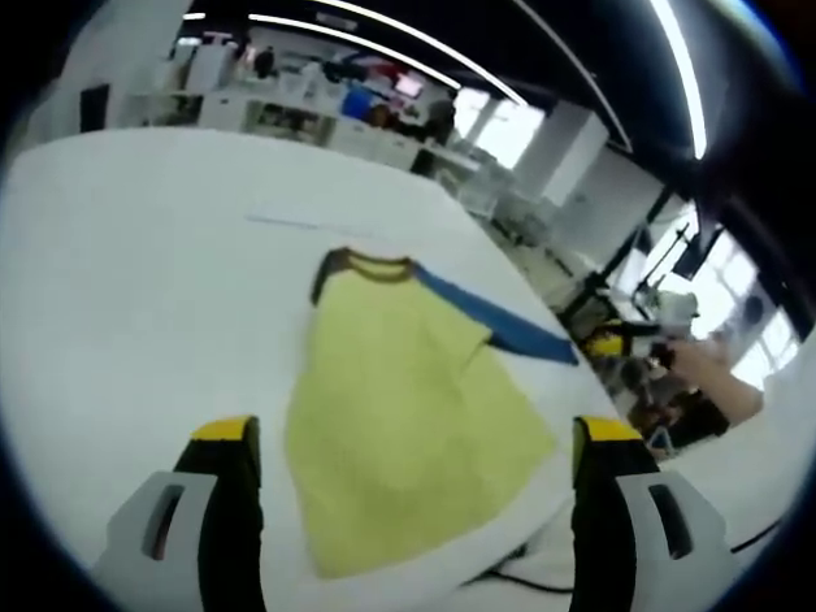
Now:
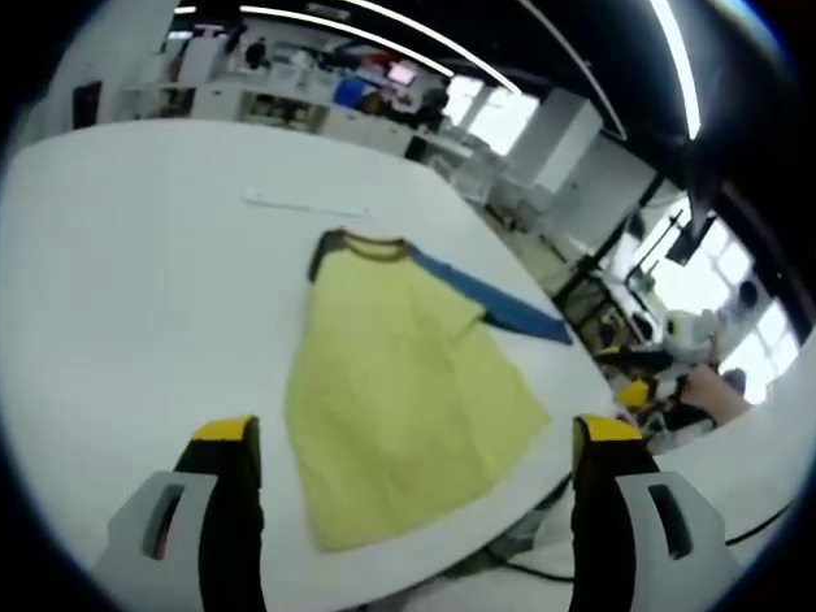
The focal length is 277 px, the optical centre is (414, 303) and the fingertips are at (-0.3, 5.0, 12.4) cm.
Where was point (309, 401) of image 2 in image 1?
[310, 428]
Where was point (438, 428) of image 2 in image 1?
[442, 453]
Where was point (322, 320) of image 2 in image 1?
[325, 343]
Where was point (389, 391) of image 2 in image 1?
[392, 418]
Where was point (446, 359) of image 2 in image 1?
[452, 384]
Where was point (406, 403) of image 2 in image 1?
[409, 430]
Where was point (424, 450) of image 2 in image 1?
[427, 475]
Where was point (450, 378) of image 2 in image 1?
[456, 404]
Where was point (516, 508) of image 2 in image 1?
[519, 533]
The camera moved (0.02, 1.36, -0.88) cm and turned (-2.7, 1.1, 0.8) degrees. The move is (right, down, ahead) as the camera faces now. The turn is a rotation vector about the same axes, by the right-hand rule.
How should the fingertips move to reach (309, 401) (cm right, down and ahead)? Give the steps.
Same point in image 1: (310, 428)
Lens distortion: too large to triangulate
Depth ≈ 23.5 cm
Right of the camera ≈ -9.9 cm
Down from the camera ≈ 9.3 cm
From the fingertips = (right, down, depth) - fingertips = (-9.9, 9.3, 23.5) - (-0.3, 5.0, 12.4) = (-9.6, 4.3, 11.1) cm
If I closed now, would that point be between the fingertips? no
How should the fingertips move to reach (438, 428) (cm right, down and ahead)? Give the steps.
Same point in image 1: (442, 453)
Lens distortion: too large to triangulate
Depth ≈ 27.1 cm
Right of the camera ≈ 2.5 cm
Down from the camera ≈ 13.2 cm
From the fingertips = (right, down, depth) - fingertips = (2.5, 13.2, 27.1) - (-0.3, 5.0, 12.4) = (2.8, 8.2, 14.7) cm
If I closed now, would that point be between the fingertips? no
